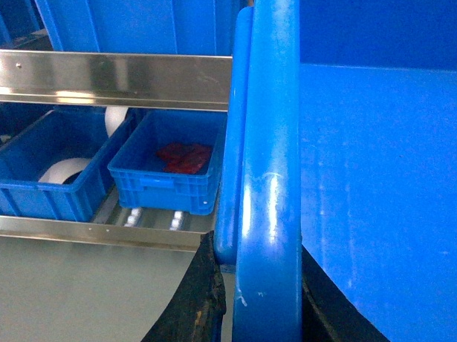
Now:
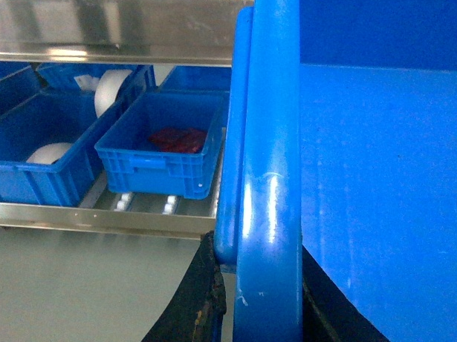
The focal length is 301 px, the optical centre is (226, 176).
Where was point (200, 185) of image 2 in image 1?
[205, 202]
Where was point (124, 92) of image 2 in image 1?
[133, 110]
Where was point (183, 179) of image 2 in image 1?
[189, 197]
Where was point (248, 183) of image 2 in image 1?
moved
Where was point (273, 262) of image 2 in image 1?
on the gripper
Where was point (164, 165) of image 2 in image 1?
[172, 185]
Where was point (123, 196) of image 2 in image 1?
[133, 211]
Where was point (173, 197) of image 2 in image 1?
[180, 213]
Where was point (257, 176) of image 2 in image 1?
moved
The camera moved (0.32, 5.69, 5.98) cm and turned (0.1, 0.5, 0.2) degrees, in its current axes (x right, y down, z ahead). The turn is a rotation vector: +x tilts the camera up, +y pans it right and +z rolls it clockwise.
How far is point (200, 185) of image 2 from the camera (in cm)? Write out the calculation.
In image 1: (205, 202)
Lens distortion: small
With the camera's turn undone = (205, 202) rotated by (-0.1, -0.5, -0.2) degrees = (202, 203)
Parallax in y = 203 - 185 = 18 px
Pixels from centre = 203 - 176 = 27 px
Depth = (focal length * move down - pixels from centre * move ahead) / parallax = (301 * 5.69 - 27 * 5.98) / 18 = (1712.69 - 161.46) / 18 = 1551.23 / 18 = 86.2 cm
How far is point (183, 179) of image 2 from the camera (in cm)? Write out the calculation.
In image 1: (189, 197)
Lens distortion: small
With the camera's turn undone = (189, 197) rotated by (-0.1, -0.5, -0.2) degrees = (186, 198)
Parallax in y = 198 - 179 = 19 px
Pixels from centre = 198 - 176 = 22 px
Depth = (focal length * move down - pixels from centre * move ahead) / parallax = (301 * 5.69 - 22 * 5.98) / 19 = (1712.69 - 131.56) / 19 = 1581.13 / 19 = 83.2 cm
